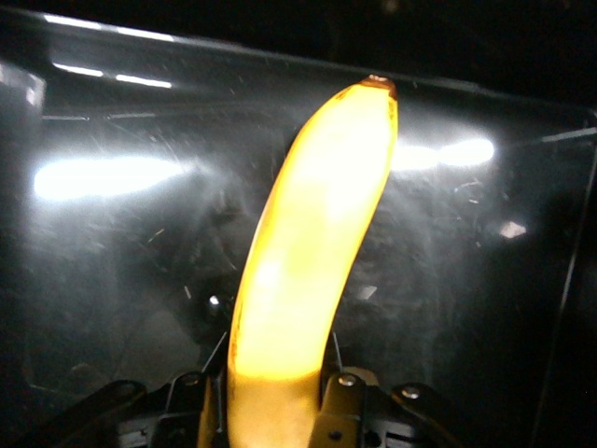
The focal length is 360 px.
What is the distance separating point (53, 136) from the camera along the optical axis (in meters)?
0.150

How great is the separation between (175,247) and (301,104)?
0.264 feet

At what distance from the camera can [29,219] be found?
0.153 m

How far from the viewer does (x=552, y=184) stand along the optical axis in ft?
0.504

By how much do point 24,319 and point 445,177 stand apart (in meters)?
0.192

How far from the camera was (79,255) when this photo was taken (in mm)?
154

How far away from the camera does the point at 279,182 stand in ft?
0.381

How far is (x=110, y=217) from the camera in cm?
15.3

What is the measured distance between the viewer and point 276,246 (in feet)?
0.369

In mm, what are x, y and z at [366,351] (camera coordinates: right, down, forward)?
(28, 53, 156)

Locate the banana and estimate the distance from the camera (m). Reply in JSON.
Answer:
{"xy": [312, 243], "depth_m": 0.113}

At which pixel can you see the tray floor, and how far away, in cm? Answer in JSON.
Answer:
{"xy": [112, 280], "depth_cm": 15.5}

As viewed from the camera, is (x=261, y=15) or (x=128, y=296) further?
(x=128, y=296)

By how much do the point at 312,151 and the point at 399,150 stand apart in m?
0.056

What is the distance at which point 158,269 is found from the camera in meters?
0.155

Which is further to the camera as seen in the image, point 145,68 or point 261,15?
point 145,68

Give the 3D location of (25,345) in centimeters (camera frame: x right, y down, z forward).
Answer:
(-12.1, 5.2, 15.7)

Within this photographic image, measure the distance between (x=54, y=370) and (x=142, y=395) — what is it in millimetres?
78
